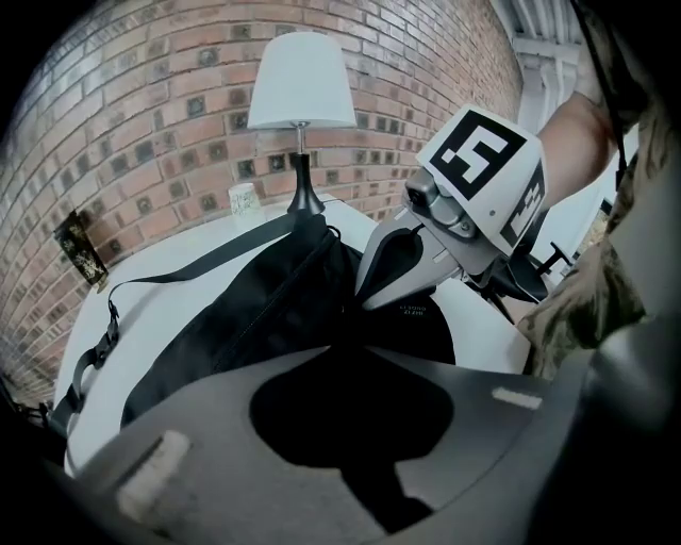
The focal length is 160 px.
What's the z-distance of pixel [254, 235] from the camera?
27.2 centimeters
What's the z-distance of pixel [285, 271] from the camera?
12.9 centimeters
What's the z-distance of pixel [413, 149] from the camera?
56.3 centimeters
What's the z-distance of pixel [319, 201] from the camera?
38.9 centimeters
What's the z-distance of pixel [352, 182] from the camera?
53.1 centimeters
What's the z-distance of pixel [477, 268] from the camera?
9.2 centimeters
